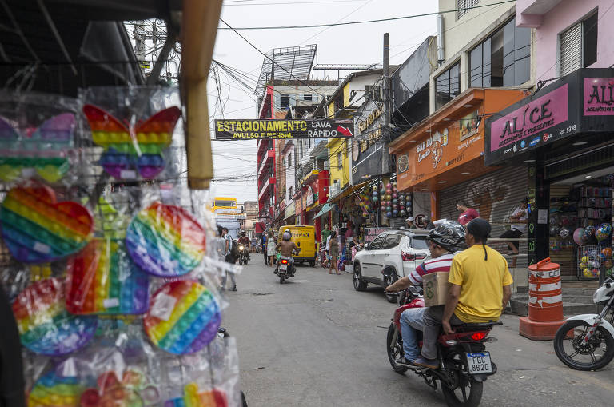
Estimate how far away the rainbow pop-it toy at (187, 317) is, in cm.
199.7
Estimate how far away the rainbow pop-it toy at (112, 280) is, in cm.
194.6
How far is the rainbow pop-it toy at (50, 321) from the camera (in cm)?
190.9
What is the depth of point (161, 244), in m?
1.964
